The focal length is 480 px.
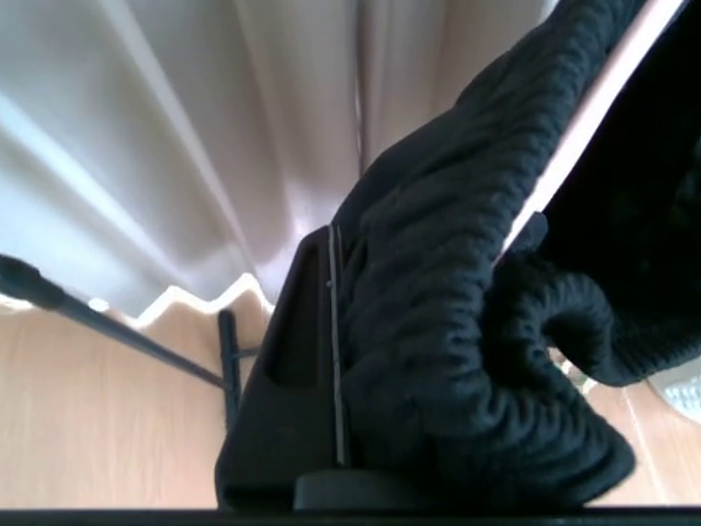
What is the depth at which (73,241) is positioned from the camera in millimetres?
888

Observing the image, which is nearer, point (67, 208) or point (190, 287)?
point (67, 208)

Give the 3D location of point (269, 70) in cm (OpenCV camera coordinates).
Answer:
(-10.6, -25.0, 61.9)

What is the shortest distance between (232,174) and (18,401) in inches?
37.11

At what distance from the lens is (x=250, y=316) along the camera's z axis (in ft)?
4.216

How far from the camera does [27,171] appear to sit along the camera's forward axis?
27.04 inches

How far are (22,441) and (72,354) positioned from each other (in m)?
0.239

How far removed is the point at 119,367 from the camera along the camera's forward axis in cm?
124.5

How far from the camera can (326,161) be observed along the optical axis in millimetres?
836

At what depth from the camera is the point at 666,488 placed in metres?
1.079

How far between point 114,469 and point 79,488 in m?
0.089

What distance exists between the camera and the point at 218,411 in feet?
3.911

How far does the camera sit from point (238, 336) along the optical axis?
1264mm

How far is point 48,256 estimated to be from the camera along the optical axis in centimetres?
90.8

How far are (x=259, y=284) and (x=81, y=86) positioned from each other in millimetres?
735

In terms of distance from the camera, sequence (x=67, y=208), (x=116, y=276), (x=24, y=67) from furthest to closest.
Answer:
(x=116, y=276) > (x=67, y=208) > (x=24, y=67)

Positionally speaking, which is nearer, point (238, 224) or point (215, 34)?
point (215, 34)

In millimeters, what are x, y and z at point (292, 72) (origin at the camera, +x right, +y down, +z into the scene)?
(-77, -251, 629)

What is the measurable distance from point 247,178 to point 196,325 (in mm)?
601

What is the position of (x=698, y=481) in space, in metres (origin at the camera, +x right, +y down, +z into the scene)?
(0.763, 0.481, 1.083)

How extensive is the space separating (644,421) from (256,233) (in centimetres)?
99.1

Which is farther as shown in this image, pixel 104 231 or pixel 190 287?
pixel 190 287

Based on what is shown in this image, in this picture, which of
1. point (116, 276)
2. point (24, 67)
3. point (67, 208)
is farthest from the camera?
point (116, 276)
